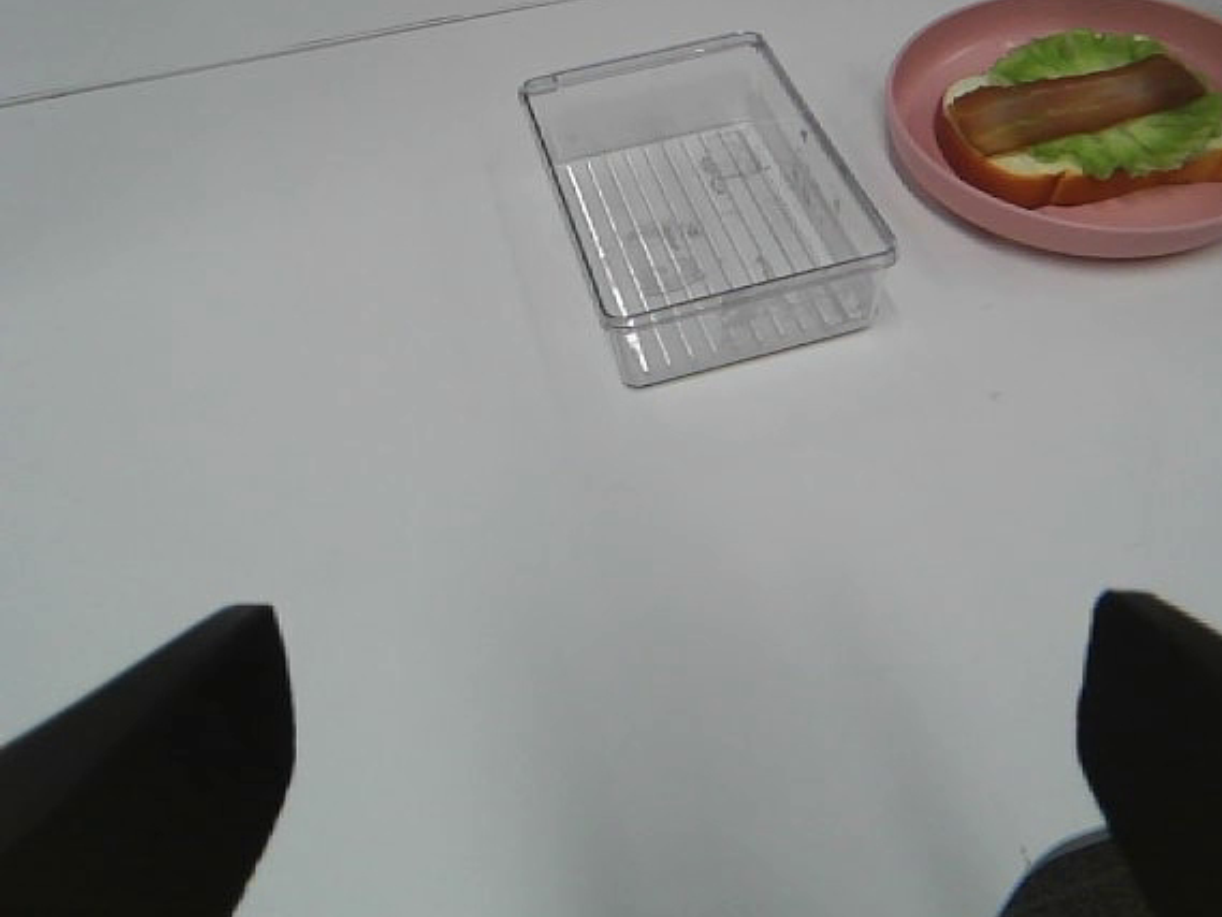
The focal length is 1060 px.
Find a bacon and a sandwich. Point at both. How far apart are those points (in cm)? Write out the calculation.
Bacon: pixel (999, 119), depth ≈ 54.1 cm
Sandwich: pixel (1089, 117), depth ≈ 53.9 cm
Offset across the image ≈ 4.5 cm
Depth offset = 54.1 - 53.9 = 0.2 cm
Total distance = √(offset across the image² + depth offset²) = √(4.5² + 0.2²) = 4.5 cm
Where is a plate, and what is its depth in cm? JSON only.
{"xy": [1167, 220], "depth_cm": 52.1}
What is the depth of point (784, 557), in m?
0.414
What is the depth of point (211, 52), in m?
0.671
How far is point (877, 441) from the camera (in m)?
0.450
